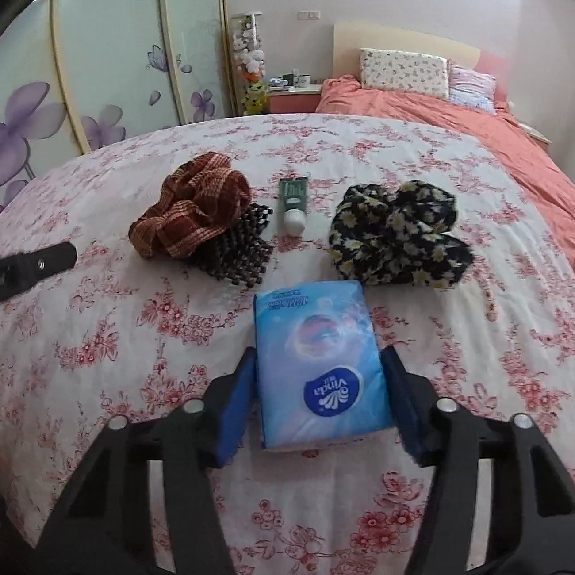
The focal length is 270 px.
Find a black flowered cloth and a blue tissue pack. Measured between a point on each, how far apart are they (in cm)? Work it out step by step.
Black flowered cloth: pixel (398, 234), depth ≈ 12.2 cm
Blue tissue pack: pixel (318, 354), depth ≈ 10.5 cm
Difference across the image ≈ 6.3 cm
Depth difference = 12.2 - 10.5 = 1.7 cm
Total distance = √(difference across the image² + depth difference²) = √(6.3² + 1.7²) = 6.5 cm
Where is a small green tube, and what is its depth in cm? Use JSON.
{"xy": [293, 205], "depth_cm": 18.2}
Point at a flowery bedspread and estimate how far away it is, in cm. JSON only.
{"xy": [478, 331], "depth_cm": 13.4}
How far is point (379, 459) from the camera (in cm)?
9.8
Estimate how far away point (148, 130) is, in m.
1.064
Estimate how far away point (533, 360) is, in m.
0.121
